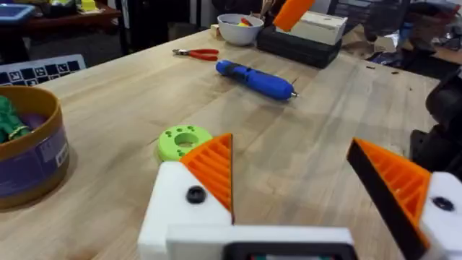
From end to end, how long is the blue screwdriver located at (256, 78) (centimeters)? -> 21.3
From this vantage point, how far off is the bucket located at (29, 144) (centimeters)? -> 28.2
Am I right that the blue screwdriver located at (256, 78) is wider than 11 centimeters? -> no
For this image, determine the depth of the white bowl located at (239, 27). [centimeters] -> 81.4
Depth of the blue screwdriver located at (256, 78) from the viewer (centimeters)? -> 59.5
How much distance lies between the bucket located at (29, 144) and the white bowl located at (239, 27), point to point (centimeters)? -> 67.7
